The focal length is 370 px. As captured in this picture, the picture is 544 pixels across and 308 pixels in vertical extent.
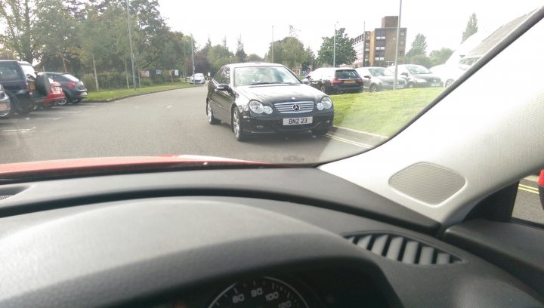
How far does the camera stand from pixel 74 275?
0.85m

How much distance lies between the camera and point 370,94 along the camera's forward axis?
370cm

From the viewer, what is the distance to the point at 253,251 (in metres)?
1.01

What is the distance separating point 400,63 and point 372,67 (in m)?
0.44

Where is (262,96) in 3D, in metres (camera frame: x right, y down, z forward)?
(-0.17, -1.04, 6.72)

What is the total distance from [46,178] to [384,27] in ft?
6.50

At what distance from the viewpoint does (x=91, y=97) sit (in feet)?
45.8

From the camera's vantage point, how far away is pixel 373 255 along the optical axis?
144 centimetres

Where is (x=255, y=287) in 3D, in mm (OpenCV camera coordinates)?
(-52, 405, 1135)

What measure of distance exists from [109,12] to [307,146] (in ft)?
55.7

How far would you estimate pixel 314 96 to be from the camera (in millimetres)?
6801

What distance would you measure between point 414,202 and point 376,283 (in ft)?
2.47

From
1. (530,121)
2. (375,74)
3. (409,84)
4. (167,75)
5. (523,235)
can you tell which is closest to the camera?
(530,121)

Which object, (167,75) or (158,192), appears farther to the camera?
(167,75)

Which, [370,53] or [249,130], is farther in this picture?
[249,130]

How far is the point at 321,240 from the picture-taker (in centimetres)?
111

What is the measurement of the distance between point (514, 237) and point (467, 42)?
854mm

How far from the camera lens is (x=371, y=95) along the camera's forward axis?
3.60m

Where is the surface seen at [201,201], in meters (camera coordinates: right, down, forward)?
(-0.26, 0.17, 1.37)

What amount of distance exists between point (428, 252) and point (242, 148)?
13.0 feet

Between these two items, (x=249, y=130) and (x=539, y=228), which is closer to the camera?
(x=539, y=228)

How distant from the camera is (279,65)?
823 centimetres

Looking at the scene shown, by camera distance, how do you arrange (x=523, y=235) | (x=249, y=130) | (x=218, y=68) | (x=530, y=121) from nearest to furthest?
1. (x=530, y=121)
2. (x=523, y=235)
3. (x=249, y=130)
4. (x=218, y=68)
